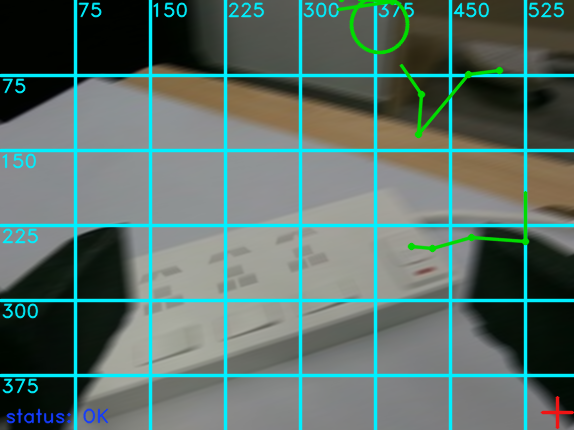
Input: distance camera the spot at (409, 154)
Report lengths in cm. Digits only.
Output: 37.5
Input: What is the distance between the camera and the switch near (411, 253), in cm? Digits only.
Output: 23.3
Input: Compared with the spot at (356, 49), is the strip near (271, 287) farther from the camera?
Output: Nope
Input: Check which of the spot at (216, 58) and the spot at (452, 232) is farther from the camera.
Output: spot at (216, 58)
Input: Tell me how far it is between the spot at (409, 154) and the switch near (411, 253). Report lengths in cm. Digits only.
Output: 16.8
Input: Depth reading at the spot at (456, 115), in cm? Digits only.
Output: 147.2
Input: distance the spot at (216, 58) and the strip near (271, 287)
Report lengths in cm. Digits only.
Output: 163.5
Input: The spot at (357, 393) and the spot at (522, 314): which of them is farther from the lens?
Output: spot at (357, 393)
